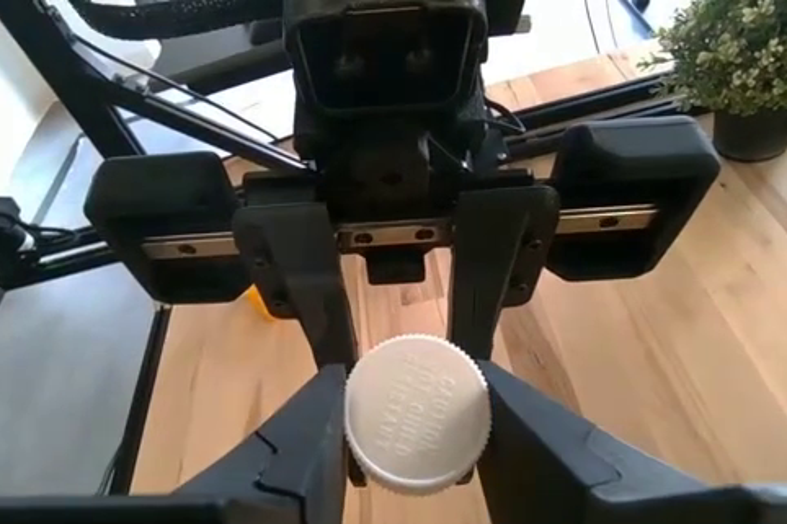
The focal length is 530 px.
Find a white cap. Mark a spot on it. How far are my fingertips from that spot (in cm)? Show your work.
Where the fingertips would meet: at (415, 385), depth ≈ 10.9 cm
White cap: at (415, 384), depth ≈ 9.6 cm
Forward = object depth - fingertip depth = 9.6 - 10.9 = -1.3 cm
Right of the fingertips ≈ -0.1 cm
Down from the fingertips ≈ -0.2 cm
Straight-line distance = √(forward² + right² + down²) = √((-1.3)² + (-0.1)² + (-0.2)²) = 1.3 cm
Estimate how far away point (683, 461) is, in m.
0.375
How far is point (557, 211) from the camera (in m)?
0.151
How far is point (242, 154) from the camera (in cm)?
60.4
